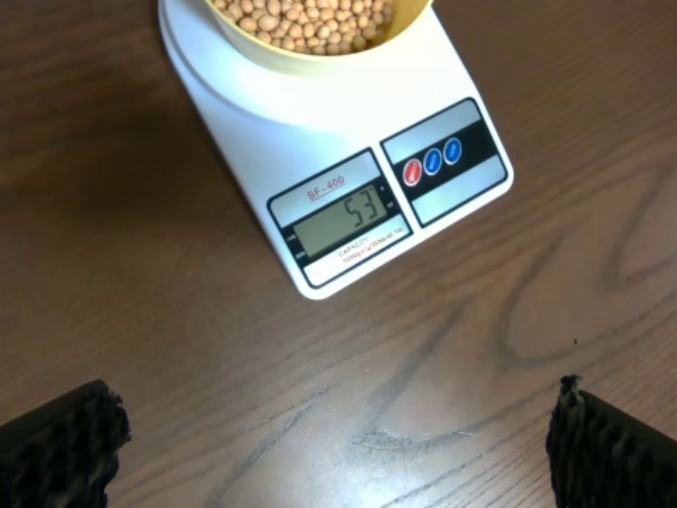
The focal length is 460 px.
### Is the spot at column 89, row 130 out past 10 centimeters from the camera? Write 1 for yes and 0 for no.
1

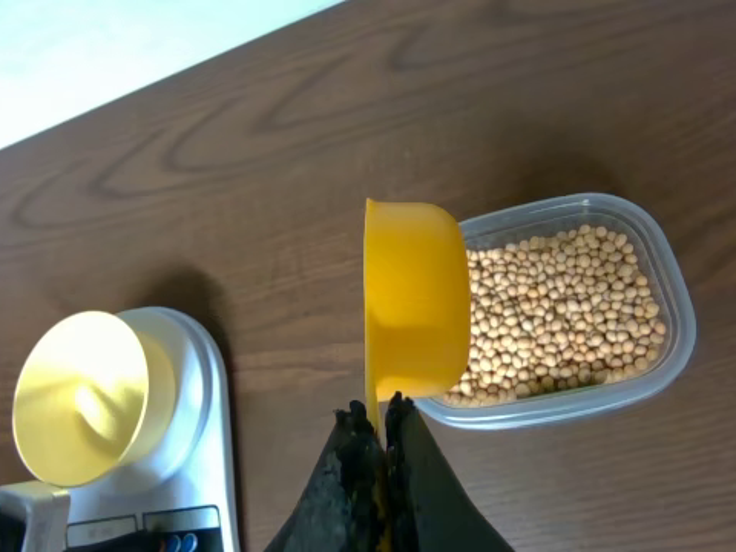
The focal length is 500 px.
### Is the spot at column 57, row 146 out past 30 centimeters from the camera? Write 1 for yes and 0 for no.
1

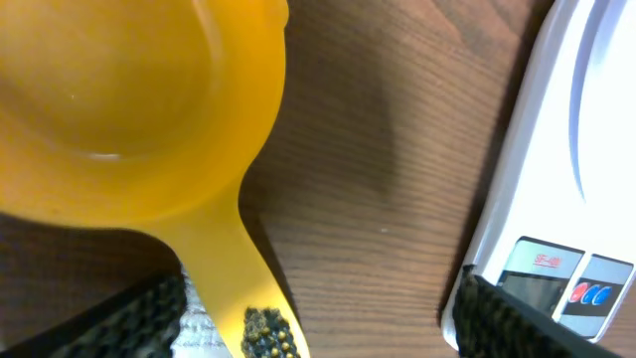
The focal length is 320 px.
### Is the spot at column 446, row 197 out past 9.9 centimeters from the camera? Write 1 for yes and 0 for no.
1

